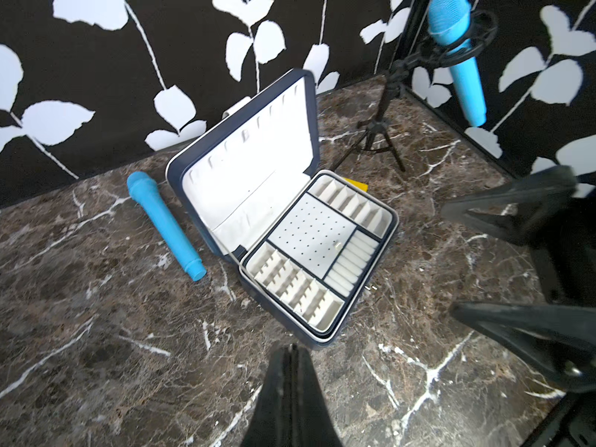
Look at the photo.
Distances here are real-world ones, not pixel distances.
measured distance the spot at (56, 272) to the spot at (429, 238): 65.7 centimetres
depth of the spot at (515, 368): 38.0 centimetres
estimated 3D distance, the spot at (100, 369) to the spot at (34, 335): 12.0 centimetres
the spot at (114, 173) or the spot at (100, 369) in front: the spot at (100, 369)
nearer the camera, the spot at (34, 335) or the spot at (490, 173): the spot at (34, 335)
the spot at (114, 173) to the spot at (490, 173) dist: 81.5 centimetres
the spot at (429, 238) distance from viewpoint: 47.8 centimetres
